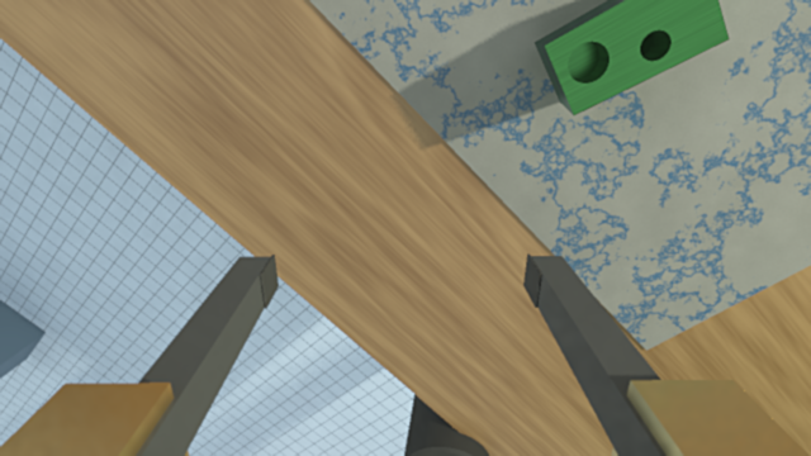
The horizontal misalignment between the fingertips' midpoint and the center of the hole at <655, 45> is 12.9 cm.
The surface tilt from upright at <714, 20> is 90°.
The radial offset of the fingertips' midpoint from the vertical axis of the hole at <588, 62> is 10.0 cm.
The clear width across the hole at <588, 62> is 2.0 cm.
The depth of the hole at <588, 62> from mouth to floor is 2.1 cm.
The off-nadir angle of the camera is 27°.
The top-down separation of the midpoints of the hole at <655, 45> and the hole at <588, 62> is 3.1 cm.
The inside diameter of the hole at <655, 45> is 1.4 cm.
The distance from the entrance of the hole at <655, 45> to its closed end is 2.5 cm.
